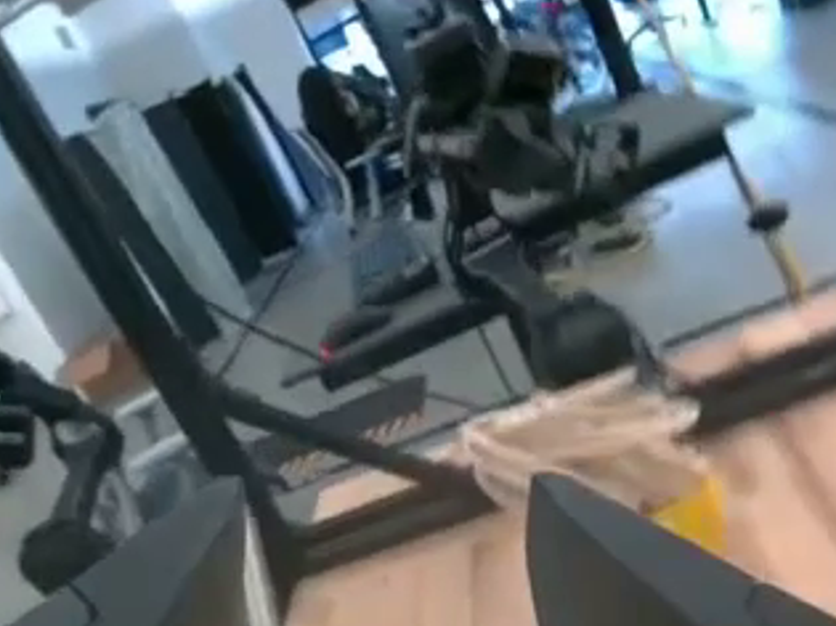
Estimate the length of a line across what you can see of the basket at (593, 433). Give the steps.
Real size ≈ 16.6 cm
Edges: (474, 420), (710, 470)
Size in the image = √((710 - 474)² + (470 - 420)²) = 241 px
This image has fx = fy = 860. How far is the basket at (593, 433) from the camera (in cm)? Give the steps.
Depth = focal length × real size / size in the image = 860 × 16.6 / 241 = 59.2 cm
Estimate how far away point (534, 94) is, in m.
0.683
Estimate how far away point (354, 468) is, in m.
1.007
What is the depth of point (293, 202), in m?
6.325
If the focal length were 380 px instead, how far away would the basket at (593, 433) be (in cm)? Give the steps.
Depth = focal length × real size / size in the image = 380 × 16.6 / 241 = 26.2 cm
